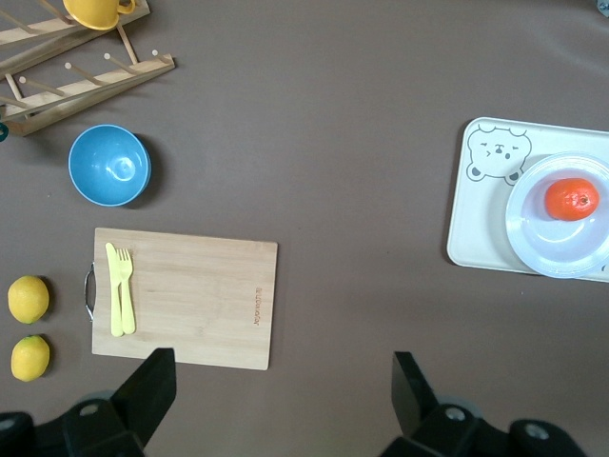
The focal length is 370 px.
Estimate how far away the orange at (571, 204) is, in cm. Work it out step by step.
Physical size ~ 7.0 cm
Opposite edges: (571, 178), (571, 220)
Size in the image = 220 - 178 = 42 px
Distance from the camera = focal length * physical size / size in the image = 370 * 7.0 / 42 = 61.7 cm
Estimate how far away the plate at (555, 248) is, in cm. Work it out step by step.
Physical size ~ 22.2 cm
Opposite edges: (557, 153), (557, 277)
Size in the image = 277 - 153 = 124 px
Distance from the camera = focal length * physical size / size in the image = 370 * 22.2 / 124 = 66.2 cm
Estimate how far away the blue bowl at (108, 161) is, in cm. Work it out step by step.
Physical size ~ 13.0 cm
Opposite edges: (84, 132), (133, 198)
Size in the image = sqrt((133 - 84)**2 + (198 - 132)**2) = 82 px
Distance from the camera = focal length * physical size / size in the image = 370 * 13.0 / 82 = 58.7 cm
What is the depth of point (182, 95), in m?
0.65
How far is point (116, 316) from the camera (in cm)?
67.0
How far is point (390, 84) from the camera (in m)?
0.65
